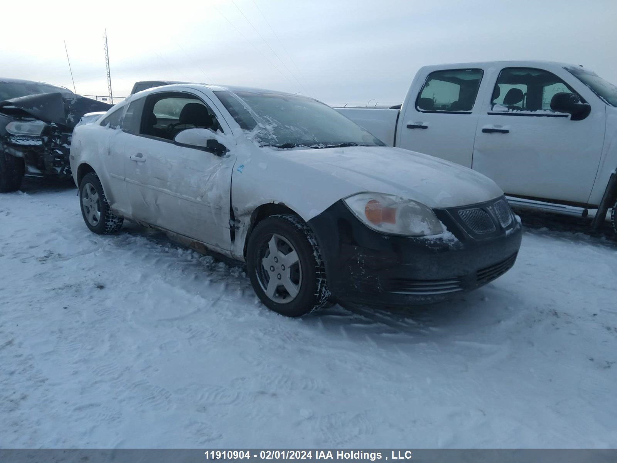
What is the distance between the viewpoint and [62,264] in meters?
4.07

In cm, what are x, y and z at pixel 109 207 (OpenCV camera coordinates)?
(-205, -24, 479)

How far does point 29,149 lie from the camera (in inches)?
259

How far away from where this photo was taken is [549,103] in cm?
510

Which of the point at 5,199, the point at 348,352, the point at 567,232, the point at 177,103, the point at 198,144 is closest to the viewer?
the point at 348,352

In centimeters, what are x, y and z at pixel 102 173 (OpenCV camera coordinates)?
(-208, -58, 470)

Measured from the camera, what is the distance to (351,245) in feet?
8.99

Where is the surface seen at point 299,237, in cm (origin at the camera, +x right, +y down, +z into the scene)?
(-6, 4, 292)

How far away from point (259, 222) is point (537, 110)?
363 cm

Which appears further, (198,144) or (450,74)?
(450,74)

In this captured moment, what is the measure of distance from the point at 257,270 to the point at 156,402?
47.4 inches

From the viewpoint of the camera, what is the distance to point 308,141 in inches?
142

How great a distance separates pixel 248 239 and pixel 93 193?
2.51 m

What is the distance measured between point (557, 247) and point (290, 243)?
10.6 feet

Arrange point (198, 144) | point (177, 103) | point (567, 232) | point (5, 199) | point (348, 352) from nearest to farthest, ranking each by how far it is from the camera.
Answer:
point (348, 352) < point (198, 144) < point (177, 103) < point (567, 232) < point (5, 199)

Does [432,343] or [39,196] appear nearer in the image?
[432,343]

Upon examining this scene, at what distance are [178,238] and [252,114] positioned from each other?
1260 mm

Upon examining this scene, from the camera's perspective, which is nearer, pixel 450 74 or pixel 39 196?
pixel 450 74

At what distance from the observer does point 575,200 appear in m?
4.91

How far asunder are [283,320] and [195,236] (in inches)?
43.7

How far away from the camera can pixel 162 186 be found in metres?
3.90

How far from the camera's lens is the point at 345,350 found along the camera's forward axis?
279 cm

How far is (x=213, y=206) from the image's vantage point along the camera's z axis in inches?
137
